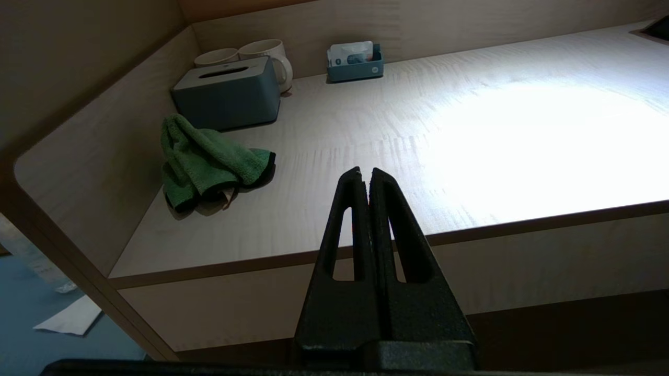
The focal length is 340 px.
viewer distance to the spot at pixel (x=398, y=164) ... 45.8 cm
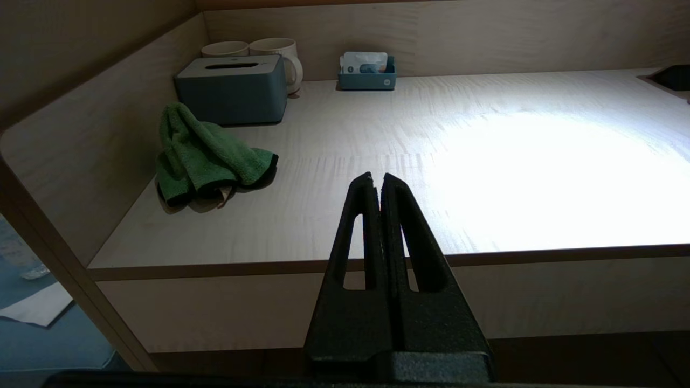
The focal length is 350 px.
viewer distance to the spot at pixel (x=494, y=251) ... 36.1 cm
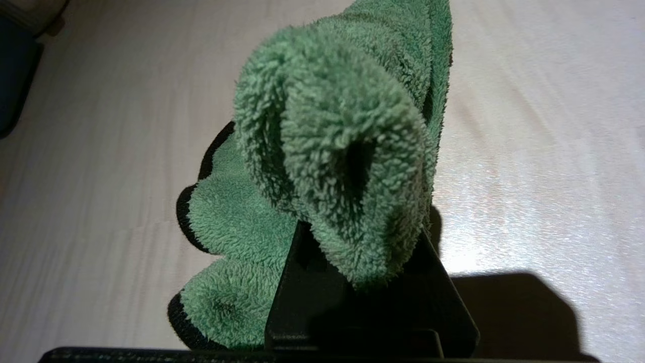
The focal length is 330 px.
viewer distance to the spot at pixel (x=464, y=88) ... 15.0 cm
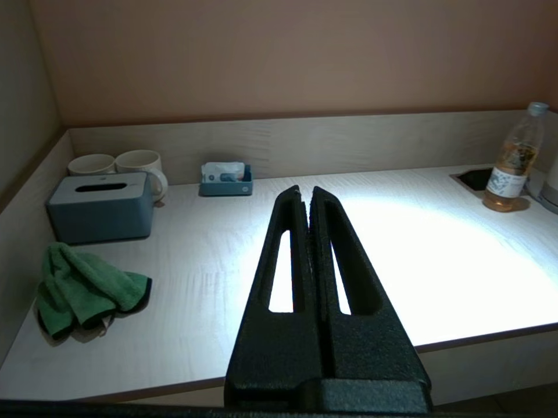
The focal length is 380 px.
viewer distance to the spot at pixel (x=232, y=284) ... 61.0 cm
